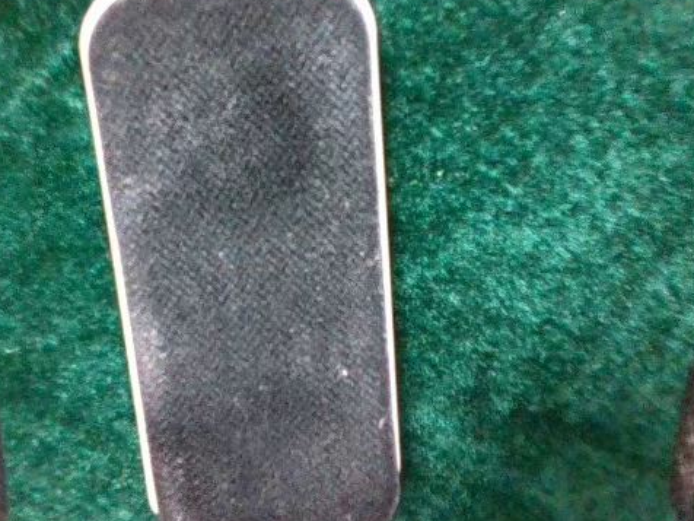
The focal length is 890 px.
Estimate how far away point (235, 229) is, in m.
0.17
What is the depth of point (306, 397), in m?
0.18
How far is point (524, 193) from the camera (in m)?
0.21
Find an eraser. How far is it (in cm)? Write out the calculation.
Pixel: (241, 226)
Endpoints: (114, 267), (389, 246)
Size in pixels = √((389 - 114)² + (267 - 246)²) = 276 px
Actual size ≈ 5.5 cm
Distance from the camera = focal length × actual size / size in pixels = 890 × 5.5 / 276 = 17.7 cm
